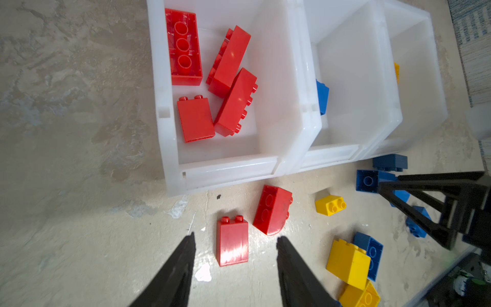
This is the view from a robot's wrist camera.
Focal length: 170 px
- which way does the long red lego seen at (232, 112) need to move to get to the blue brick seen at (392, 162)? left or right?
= right
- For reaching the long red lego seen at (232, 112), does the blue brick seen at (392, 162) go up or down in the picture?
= up
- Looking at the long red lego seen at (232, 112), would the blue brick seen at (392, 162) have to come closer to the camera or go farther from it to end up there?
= closer
